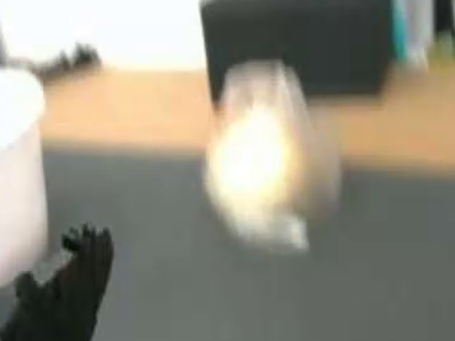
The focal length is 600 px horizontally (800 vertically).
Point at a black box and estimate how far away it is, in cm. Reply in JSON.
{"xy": [319, 21], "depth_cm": 64.0}
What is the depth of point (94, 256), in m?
0.115
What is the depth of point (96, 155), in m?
0.628
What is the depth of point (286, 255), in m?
0.437
